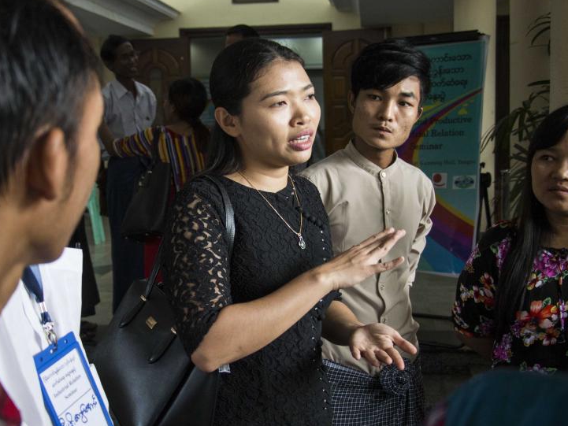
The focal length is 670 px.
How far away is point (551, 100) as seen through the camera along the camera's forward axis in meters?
2.93

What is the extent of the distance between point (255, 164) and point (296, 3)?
1048 cm

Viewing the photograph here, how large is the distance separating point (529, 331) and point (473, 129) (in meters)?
2.51

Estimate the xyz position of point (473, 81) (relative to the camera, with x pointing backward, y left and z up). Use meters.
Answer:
(-4.06, -1.11, 0.78)

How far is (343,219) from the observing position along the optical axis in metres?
2.05

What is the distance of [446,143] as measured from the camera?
4199 mm

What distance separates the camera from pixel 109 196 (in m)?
4.15

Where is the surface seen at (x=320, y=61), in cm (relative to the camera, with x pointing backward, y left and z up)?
(-1396, -74, 315)

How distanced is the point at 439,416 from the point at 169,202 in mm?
3035

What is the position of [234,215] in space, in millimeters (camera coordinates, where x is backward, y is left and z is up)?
(-1408, 105, -5)

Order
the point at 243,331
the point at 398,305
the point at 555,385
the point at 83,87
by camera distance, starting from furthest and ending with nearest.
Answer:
1. the point at 398,305
2. the point at 243,331
3. the point at 83,87
4. the point at 555,385

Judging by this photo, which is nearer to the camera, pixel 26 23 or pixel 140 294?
pixel 26 23

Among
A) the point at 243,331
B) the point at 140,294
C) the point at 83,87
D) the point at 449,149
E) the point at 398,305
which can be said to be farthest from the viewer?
the point at 449,149

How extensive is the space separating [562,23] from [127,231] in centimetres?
217

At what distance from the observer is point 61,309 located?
3.38 ft

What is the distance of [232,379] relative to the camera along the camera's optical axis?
142cm

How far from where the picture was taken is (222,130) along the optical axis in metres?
1.56

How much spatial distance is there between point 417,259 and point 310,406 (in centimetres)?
85

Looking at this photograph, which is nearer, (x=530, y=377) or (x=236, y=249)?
(x=530, y=377)

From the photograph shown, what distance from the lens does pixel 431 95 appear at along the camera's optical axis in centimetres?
426

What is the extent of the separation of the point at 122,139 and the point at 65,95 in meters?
3.25

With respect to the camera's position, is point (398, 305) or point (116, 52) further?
point (116, 52)

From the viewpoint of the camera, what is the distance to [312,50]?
13897mm
